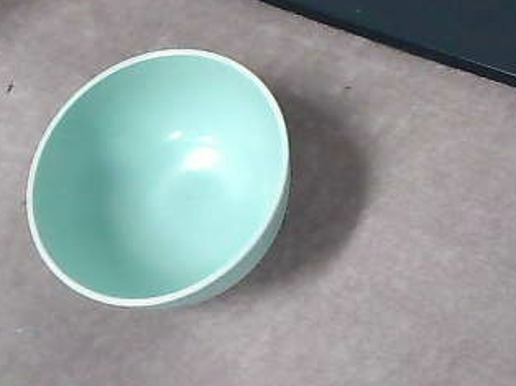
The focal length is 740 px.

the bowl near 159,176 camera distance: 36.6 cm
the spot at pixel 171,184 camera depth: 36.6 cm
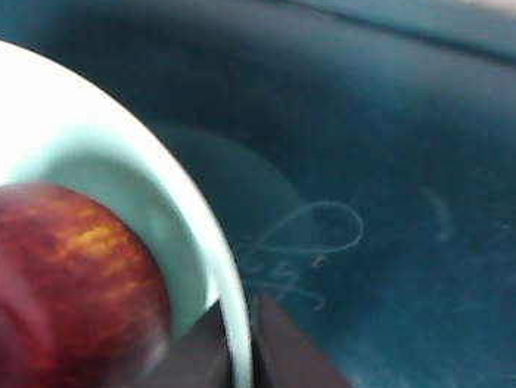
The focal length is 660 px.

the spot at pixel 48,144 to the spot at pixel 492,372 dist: 11.1 cm
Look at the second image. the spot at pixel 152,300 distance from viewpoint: 13.4 cm
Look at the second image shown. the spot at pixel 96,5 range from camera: 17.6 cm
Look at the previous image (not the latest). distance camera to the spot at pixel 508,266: 31.5 cm
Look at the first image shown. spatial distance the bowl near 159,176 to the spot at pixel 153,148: 1.4 cm
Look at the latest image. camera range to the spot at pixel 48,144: 13.6 cm
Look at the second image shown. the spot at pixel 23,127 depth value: 13.4 cm
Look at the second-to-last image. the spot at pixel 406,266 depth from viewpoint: 32.7 cm
